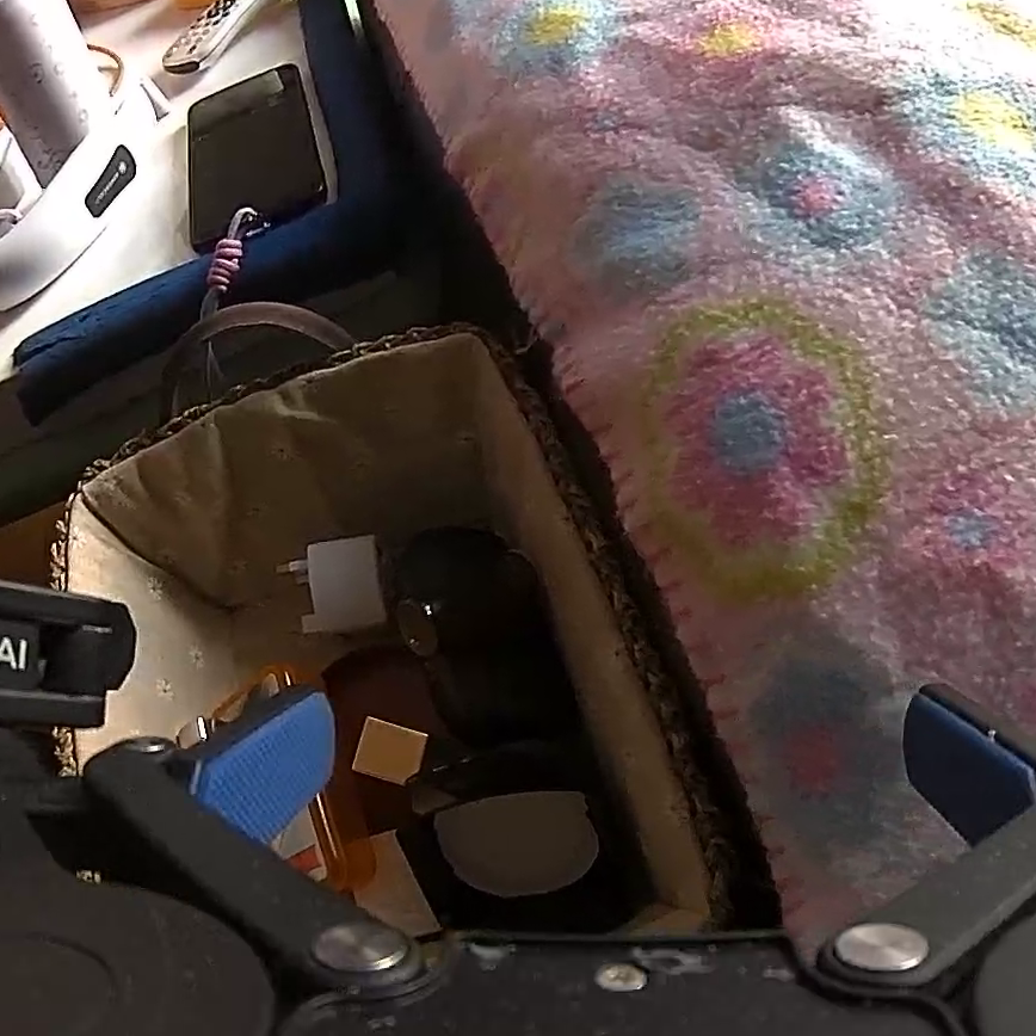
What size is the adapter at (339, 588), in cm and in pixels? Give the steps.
Physical size ≈ 3.6 cm
Endpoints: (333, 541), (347, 637)
Size in pixels = √((347 - 333)² + (637 - 541)²) = 97 px
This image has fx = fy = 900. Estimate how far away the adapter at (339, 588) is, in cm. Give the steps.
Depth = focal length × physical size / size in pixels = 900 × 3.6 / 97 = 33.4 cm
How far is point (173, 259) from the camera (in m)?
0.389
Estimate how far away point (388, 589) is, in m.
0.326
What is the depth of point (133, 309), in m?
0.366
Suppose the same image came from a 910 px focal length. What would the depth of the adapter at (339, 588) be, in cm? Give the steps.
Depth = focal length × physical size / size in pixels = 910 × 3.6 / 97 = 33.8 cm
